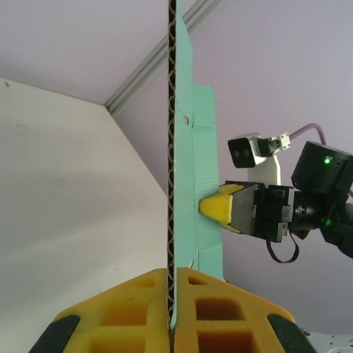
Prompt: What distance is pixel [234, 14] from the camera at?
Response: around 792 millimetres

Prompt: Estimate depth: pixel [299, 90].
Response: around 736 millimetres

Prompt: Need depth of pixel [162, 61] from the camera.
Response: around 857 millimetres

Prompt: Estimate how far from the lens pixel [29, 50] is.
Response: around 560 millimetres

